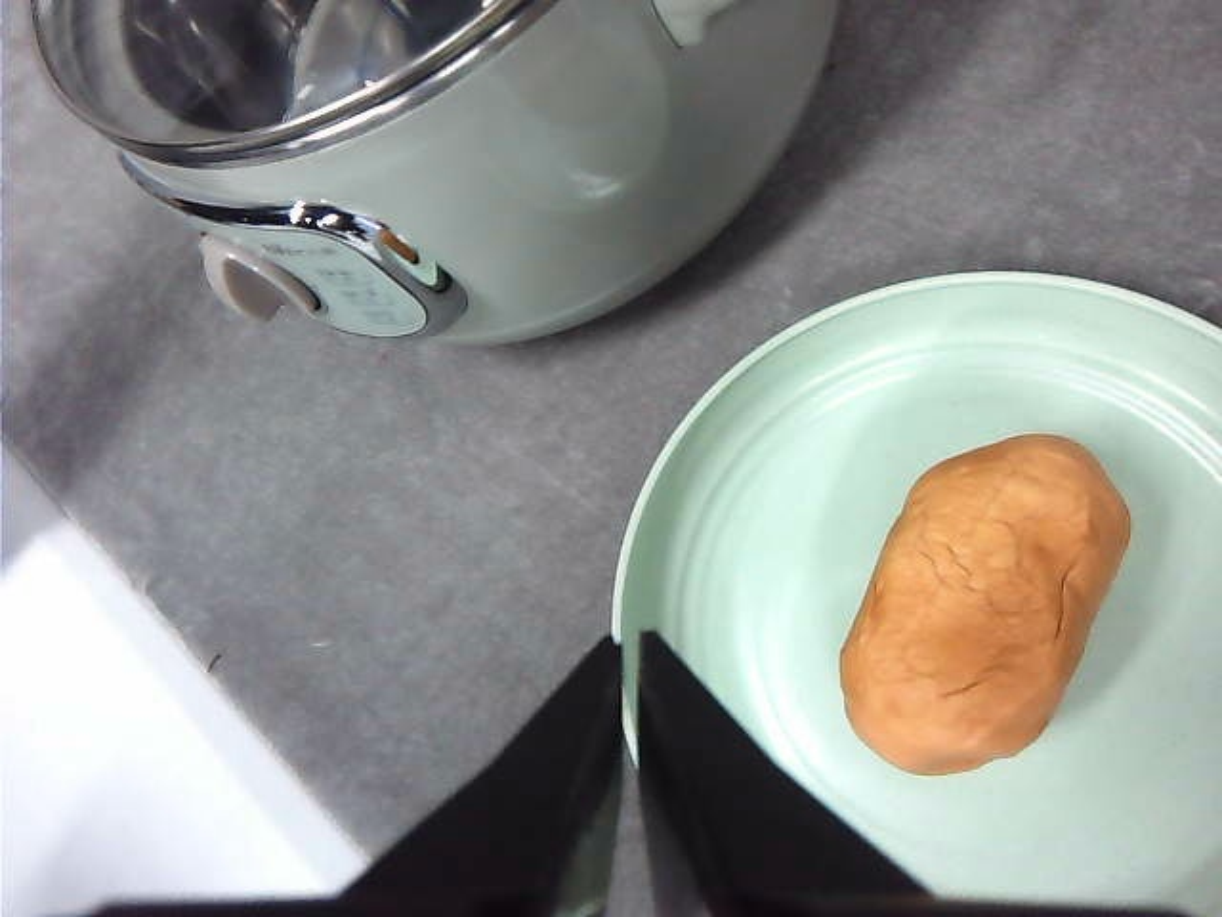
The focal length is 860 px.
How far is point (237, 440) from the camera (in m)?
0.382
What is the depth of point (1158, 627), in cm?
23.1
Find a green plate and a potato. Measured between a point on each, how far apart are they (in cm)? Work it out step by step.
Green plate: at (774, 491), depth ≈ 28.0 cm
Potato: at (1007, 539), depth ≈ 20.1 cm
Gap in the image plane ≈ 4.1 cm
Depth gap = 28.0 − 20.1 = 7.9 cm
Straight-line distance = √(gap in the image plane² + depth gap²) = √(4.1² + 7.9²) = 8.9 cm
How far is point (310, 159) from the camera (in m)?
0.219
